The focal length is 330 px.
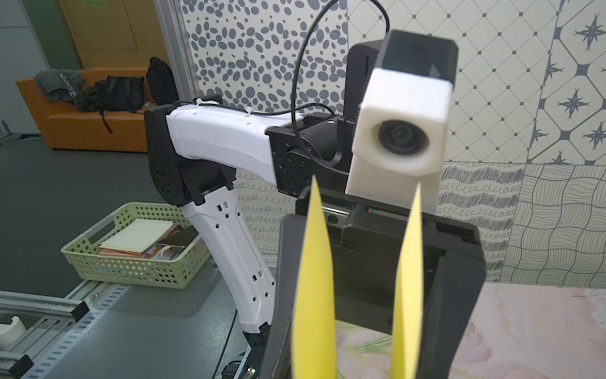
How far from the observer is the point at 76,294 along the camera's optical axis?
84.2 centimetres

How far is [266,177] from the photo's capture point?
0.326m

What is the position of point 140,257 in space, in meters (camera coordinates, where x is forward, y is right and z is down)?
(0.854, -0.373, 0.149)

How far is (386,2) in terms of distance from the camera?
0.540 meters

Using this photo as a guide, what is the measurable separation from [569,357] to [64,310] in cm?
99.1

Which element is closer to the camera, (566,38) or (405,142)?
(405,142)

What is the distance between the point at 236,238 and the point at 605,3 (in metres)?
0.671

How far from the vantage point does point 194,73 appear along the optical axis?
715 mm

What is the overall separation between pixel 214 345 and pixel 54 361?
28.5 centimetres

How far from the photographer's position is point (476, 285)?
13.5 centimetres

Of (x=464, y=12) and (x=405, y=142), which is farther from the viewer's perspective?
(x=464, y=12)

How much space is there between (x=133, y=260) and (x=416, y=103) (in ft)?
2.700

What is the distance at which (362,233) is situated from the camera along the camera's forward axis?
0.159 metres

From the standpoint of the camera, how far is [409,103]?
10.9cm

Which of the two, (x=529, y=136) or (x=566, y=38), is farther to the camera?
(x=529, y=136)

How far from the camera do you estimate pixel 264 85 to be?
681 mm

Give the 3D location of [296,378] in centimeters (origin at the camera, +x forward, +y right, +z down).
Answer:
(7.0, -0.1, 3.7)
